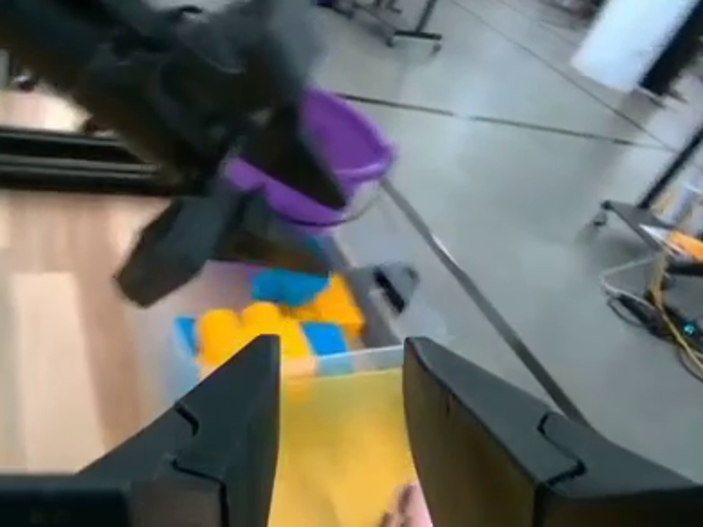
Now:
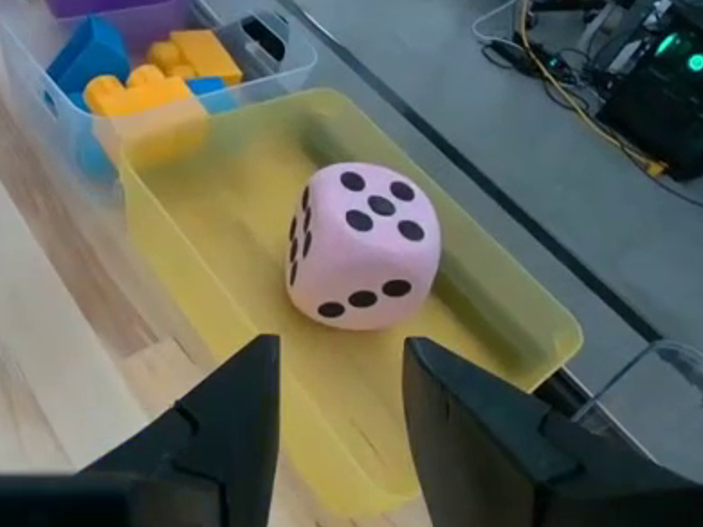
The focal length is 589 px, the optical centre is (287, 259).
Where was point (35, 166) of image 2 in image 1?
[132, 382]
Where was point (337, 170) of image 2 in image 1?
hidden
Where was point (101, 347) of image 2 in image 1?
out of view
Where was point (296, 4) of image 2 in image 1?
[424, 224]
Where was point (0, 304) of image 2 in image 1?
out of view
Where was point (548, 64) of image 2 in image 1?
[683, 329]
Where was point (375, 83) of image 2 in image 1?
[491, 314]
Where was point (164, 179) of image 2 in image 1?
hidden
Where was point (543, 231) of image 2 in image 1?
hidden
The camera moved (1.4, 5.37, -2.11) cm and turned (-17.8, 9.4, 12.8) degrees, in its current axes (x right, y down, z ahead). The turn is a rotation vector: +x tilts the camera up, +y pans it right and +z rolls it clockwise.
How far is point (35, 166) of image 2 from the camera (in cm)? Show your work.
Same point in image 1: (132, 382)
Lens distortion: small
With the camera's turn undone = (132, 382) rotated by (17.8, -9.4, -12.8) degrees = (41, 243)
Disparity in y = 243 - 166 = 77 px
Pixels from centre = 243 - 259 = -16 px
Depth = (focal length * move down - pixels from centre * move ahead) / disparity = (589 * 5.37 - (-16) * (-2.11)) / 77 = (3162.93 - 33.76) / 77 = 3129.17 / 77 = 40.6 cm
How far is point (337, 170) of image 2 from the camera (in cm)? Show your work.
Same point in image 1: hidden, so can't triangulate
Estimated depth: about 36.4 cm
